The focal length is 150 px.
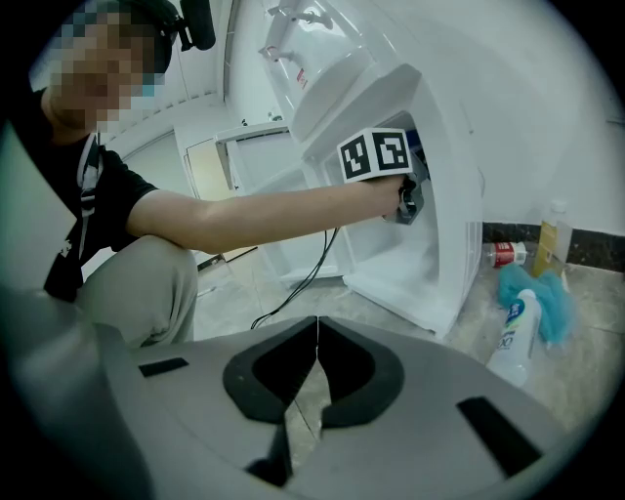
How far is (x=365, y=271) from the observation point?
38.2 centimetres

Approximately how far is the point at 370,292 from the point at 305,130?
37.0 centimetres

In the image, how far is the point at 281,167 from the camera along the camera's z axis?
733mm

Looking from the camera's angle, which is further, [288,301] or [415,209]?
[288,301]

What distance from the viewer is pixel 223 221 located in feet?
0.588

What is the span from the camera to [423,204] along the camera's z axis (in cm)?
22.4

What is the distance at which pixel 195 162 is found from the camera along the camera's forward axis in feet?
5.102

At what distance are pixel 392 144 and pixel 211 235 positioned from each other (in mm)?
275

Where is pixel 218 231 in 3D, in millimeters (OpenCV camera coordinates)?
(-133, -21, 183)

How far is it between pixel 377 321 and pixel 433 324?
114 mm

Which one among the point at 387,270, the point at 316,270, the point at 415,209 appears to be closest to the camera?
the point at 415,209

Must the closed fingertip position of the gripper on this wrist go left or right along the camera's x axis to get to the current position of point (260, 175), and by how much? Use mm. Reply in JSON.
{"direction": "left", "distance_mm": 268}

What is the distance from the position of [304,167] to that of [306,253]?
0.267 metres

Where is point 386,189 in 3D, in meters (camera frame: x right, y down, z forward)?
(0.100, -0.080, 0.187)

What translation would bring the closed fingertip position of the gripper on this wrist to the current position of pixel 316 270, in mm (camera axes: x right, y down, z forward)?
(15, 22, 372)

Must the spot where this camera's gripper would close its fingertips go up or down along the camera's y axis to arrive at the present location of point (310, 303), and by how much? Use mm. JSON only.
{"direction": "down", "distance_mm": 120}

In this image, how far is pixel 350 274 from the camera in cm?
41.3

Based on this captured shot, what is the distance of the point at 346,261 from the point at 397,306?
0.611 feet

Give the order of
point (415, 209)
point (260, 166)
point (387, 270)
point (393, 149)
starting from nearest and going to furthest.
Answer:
point (393, 149)
point (415, 209)
point (387, 270)
point (260, 166)

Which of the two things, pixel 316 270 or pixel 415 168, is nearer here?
pixel 415 168

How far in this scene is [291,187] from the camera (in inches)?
16.40

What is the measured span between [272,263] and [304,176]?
12.63 inches

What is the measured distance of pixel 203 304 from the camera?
0.734 metres

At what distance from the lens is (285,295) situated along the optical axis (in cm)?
54.4

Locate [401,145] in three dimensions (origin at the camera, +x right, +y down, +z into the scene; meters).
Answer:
(0.117, -0.136, 0.157)

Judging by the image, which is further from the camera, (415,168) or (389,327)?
(389,327)

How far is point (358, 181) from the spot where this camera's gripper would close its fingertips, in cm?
18.3
